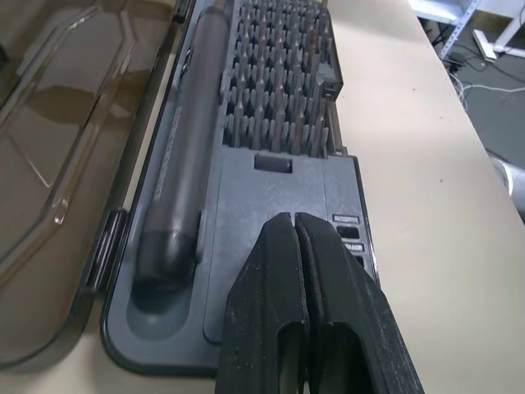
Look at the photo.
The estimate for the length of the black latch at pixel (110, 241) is 0.027 m.
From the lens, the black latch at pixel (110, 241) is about 0.103 m away.
